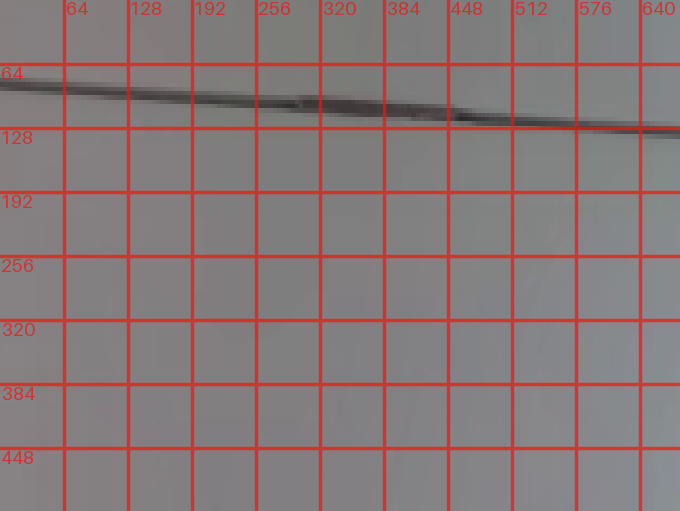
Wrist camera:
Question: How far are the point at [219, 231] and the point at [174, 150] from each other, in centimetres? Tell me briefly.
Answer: Straight line: 3 cm.

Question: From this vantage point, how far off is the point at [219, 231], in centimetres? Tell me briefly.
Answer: About 40 cm.

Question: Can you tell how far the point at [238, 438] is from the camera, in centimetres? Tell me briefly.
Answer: Roughly 38 cm from the viewpoint.

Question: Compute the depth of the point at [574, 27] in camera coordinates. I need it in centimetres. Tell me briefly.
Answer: Roughly 41 cm.

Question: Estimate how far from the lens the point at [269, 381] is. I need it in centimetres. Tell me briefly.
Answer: About 39 cm from the camera.

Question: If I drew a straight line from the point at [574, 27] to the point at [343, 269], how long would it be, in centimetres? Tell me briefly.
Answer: Around 10 cm.

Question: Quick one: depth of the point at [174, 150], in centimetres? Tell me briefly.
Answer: Depth: 40 cm.

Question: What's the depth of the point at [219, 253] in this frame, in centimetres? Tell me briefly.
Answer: It's roughly 39 cm from the lens.

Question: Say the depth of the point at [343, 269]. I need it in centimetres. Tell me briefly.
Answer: Depth: 39 cm.

